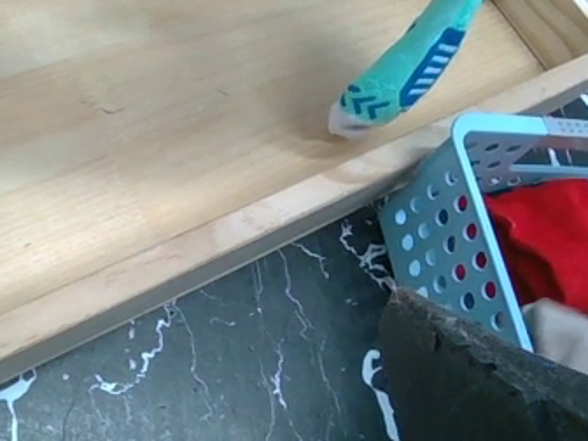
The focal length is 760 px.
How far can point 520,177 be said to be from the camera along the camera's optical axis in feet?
1.498

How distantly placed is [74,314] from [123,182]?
10.5 centimetres

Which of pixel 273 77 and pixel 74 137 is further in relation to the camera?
pixel 273 77

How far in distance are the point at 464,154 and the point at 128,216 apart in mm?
164

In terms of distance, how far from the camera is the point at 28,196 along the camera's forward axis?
0.345 metres

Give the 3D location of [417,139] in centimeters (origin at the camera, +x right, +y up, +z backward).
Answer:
(6.2, 4.3, -41.3)

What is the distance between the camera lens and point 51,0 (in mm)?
399

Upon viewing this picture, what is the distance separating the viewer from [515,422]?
3.89 inches

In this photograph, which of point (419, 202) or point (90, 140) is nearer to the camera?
point (90, 140)

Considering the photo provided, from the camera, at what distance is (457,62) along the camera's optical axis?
54.0cm

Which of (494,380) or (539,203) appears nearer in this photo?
(494,380)

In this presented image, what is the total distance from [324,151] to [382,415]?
5.91 inches

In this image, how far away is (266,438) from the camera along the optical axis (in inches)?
14.15

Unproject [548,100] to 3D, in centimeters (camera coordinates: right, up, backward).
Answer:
(15.5, 7.5, -50.1)

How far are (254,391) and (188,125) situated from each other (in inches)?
5.72

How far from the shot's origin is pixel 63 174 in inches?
14.13

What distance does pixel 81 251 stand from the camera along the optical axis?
34.7 cm
